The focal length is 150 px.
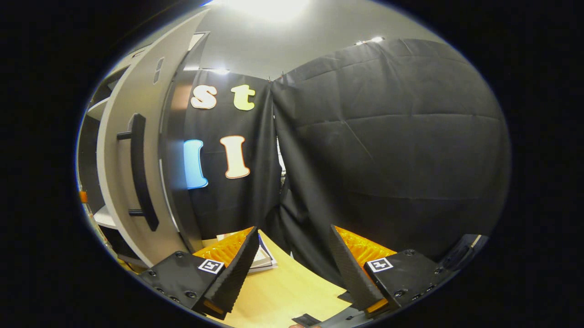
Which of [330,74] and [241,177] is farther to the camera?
[241,177]

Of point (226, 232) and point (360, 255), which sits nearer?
point (360, 255)

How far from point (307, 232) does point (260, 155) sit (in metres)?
0.694

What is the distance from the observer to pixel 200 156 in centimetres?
71.9

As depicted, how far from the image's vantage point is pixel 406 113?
1.303 feet

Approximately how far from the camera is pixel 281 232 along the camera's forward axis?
107.7 centimetres

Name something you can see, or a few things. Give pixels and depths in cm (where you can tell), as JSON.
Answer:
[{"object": "light wooden tabletop", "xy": [278, 291]}, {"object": "black cloth", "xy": [388, 136], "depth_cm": 47.7}, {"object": "ceiling light", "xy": [264, 7]}, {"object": "cabinet door", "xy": [132, 150]}]

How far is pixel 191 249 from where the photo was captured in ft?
0.928

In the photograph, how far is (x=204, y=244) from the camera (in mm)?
626

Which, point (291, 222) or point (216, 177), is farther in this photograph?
point (291, 222)

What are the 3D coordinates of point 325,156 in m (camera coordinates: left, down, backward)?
(-0.166, -0.066, -0.728)

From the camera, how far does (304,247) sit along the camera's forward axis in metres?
0.916

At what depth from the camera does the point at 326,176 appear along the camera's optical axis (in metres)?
0.749

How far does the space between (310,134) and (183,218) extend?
73.9 cm

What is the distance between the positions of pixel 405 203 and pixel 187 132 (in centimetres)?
116.7

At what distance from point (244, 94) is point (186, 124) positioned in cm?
51.9

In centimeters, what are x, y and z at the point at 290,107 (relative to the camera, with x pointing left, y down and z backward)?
(1.5, -45.3, -89.4)

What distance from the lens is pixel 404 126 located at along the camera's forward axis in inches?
16.44
